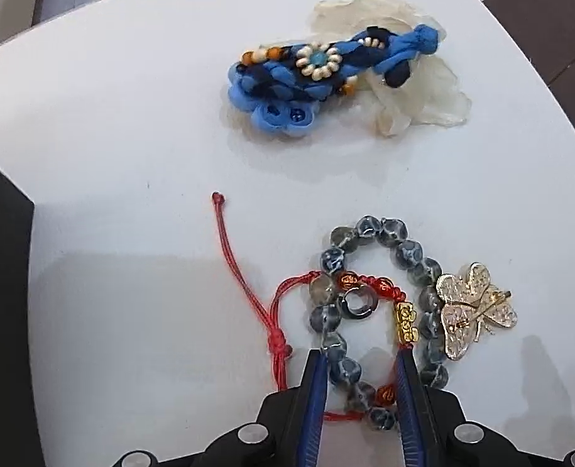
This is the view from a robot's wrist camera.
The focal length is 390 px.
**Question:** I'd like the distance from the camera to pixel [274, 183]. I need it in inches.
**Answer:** ~5.7 in.

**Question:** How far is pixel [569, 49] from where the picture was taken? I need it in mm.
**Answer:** ~421 mm.

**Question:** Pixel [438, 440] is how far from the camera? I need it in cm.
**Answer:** ~6.8 cm.

